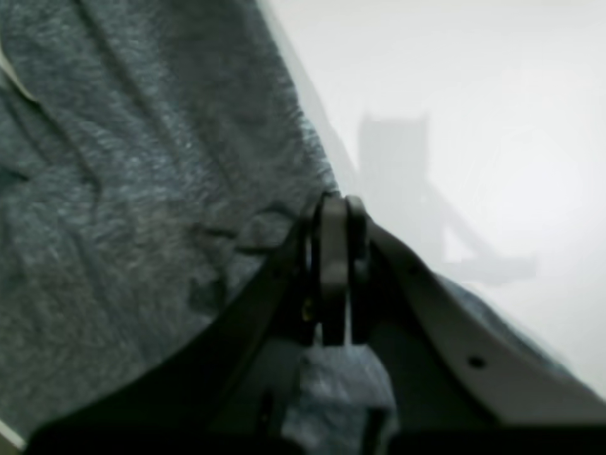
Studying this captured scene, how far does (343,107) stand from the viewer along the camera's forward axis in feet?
0.610

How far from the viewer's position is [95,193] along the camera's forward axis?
6.76 inches

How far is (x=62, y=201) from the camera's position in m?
0.173

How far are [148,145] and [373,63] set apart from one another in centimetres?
12.1

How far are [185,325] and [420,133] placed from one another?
15.8 centimetres

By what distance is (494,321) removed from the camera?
19.4cm

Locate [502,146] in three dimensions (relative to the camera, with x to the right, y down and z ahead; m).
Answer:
(0.115, -0.047, 0.187)

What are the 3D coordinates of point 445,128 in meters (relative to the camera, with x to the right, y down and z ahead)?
(0.081, -0.056, 0.187)

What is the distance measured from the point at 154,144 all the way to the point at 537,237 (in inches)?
8.44

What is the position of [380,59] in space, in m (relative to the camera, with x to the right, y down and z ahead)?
(0.042, -0.091, 0.183)

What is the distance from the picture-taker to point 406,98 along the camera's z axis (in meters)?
0.185

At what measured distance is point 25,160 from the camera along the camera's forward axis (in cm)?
17.4

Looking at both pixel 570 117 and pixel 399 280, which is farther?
pixel 570 117

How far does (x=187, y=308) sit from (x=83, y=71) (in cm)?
11.8

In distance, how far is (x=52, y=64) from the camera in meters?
0.168

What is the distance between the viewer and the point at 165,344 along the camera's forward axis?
0.579 ft

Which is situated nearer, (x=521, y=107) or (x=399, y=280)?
(x=399, y=280)

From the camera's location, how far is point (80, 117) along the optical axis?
0.555 feet

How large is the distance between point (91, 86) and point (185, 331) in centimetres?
12.1

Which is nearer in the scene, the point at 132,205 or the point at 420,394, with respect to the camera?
the point at 420,394

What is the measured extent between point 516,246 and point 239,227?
0.159 m
